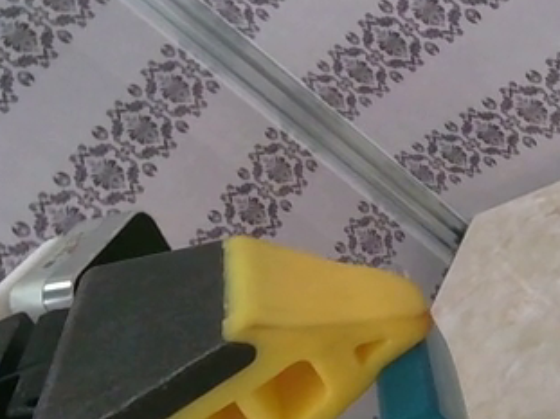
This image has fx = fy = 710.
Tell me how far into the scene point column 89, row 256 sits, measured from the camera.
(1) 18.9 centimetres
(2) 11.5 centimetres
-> (1)
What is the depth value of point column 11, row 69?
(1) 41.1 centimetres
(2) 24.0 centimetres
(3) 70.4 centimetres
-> (3)
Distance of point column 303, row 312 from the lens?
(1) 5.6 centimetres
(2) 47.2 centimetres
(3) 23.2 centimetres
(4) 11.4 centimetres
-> (4)
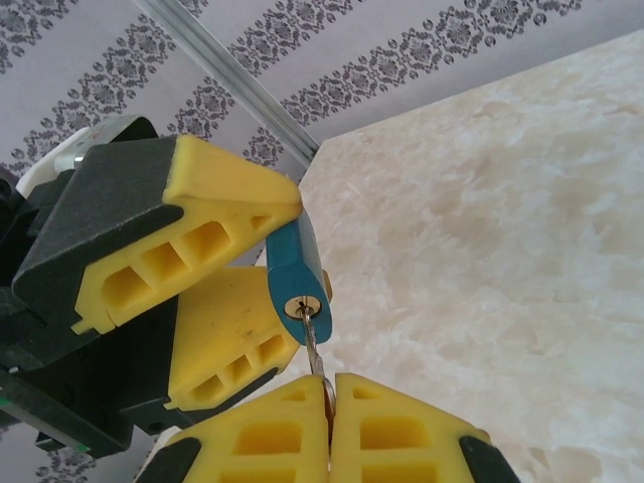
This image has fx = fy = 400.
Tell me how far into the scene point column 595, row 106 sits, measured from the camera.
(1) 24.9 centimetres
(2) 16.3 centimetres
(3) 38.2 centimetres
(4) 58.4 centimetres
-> (3)
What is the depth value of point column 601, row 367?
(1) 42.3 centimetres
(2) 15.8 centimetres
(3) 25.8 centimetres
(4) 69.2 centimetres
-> (3)
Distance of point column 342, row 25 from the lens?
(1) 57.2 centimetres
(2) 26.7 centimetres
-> (1)
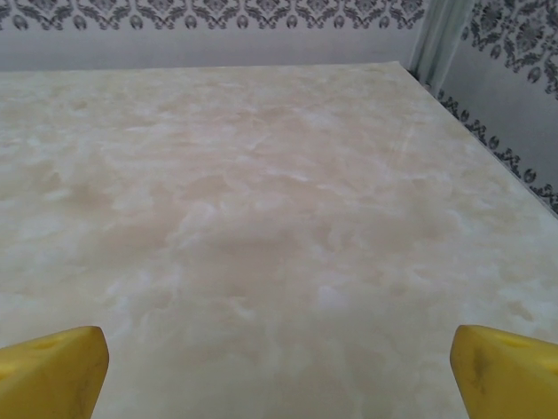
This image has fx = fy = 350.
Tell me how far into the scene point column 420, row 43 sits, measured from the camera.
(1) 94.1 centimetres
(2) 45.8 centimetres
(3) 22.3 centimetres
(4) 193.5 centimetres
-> (2)
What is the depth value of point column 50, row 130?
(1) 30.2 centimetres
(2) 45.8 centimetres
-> (1)
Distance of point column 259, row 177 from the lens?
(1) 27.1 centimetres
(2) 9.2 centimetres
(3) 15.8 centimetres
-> (1)
